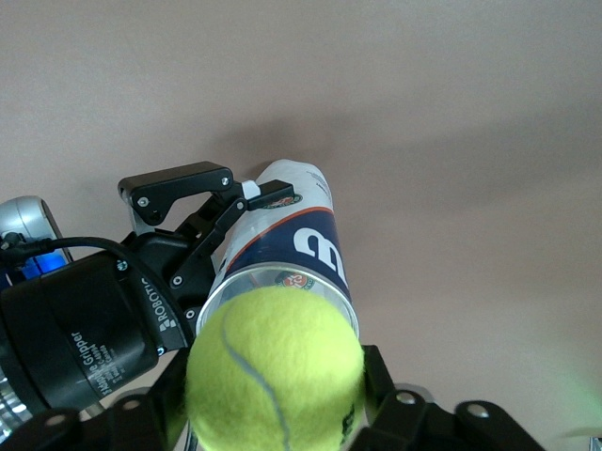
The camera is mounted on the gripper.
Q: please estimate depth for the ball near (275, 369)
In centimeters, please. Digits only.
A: 11.5
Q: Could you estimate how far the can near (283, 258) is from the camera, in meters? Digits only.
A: 0.161
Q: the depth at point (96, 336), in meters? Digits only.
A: 0.167
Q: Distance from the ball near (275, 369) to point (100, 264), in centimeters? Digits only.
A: 11.7
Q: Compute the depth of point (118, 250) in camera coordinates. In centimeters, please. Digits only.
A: 18.3
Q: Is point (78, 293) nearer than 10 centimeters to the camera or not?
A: no
